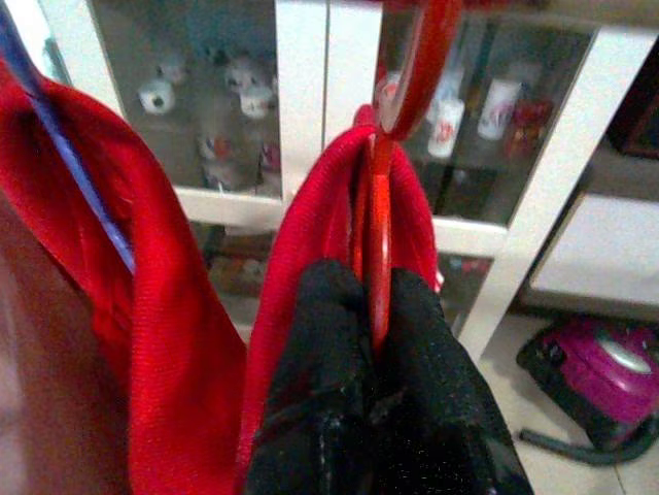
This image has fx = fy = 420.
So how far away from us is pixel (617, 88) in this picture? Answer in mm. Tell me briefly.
It's 483 millimeters away.
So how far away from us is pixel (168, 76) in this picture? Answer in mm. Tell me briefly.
The depth is 627 millimeters.
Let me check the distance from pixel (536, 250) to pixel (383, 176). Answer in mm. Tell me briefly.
The distance is about 682 millimeters.
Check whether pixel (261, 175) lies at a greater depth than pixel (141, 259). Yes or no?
Yes
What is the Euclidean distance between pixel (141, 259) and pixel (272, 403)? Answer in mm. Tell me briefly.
The distance is about 94 millimeters.
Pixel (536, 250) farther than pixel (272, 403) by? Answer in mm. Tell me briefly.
625 millimeters, approximately.
